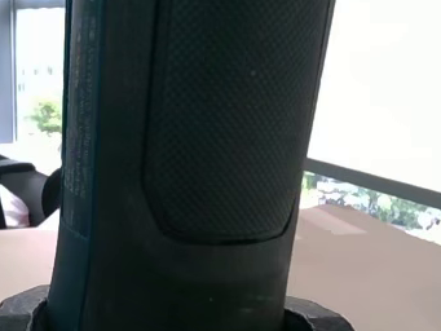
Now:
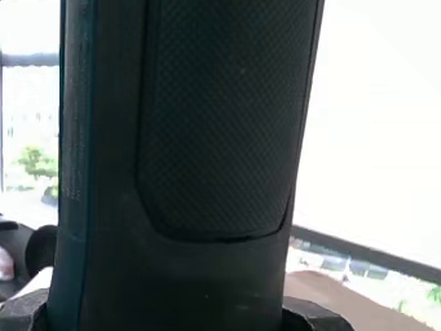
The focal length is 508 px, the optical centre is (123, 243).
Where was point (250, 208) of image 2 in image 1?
on the gripper
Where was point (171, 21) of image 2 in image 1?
on the gripper
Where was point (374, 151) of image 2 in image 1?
[410, 75]
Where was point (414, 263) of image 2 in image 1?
out of view
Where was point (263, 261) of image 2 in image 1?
on the gripper
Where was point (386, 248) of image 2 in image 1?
[418, 179]
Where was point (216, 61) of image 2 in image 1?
on the gripper
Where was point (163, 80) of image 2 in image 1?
on the gripper
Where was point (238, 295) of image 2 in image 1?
on the gripper
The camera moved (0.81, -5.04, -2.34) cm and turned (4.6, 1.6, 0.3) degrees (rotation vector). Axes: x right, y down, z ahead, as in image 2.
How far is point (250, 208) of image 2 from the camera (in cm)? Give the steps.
In image 1: it moves with the camera, so can't triangulate
Estimated depth ≈ 6.8 cm
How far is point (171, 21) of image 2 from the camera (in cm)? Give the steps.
In image 1: it moves with the camera, so can't triangulate
Estimated depth ≈ 6.0 cm
